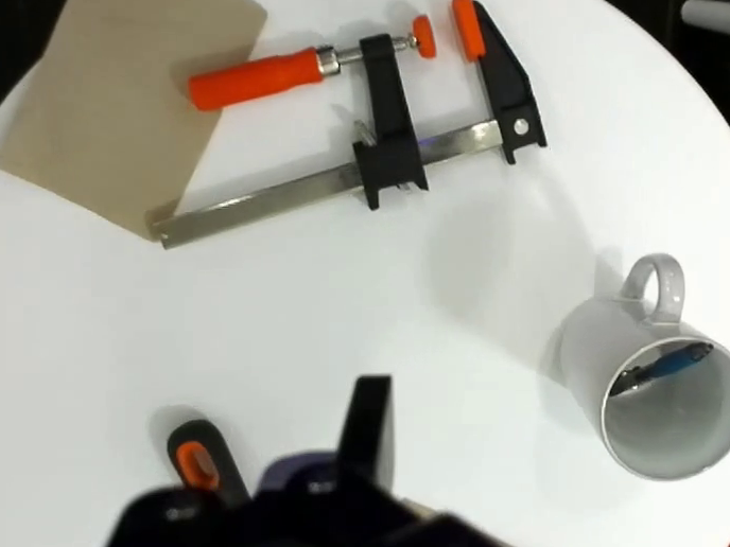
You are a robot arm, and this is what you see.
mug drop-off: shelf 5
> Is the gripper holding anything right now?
I can't tell, since the gripper is dark and blurry at the bottom edge.
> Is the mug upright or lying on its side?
Lying on its side
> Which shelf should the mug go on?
The mug should go on shelf 5.
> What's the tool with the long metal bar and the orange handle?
A bar clamp
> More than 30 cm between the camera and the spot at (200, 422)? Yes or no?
Yes
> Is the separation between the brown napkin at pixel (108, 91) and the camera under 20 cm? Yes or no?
No
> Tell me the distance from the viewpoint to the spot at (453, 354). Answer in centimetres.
54.7
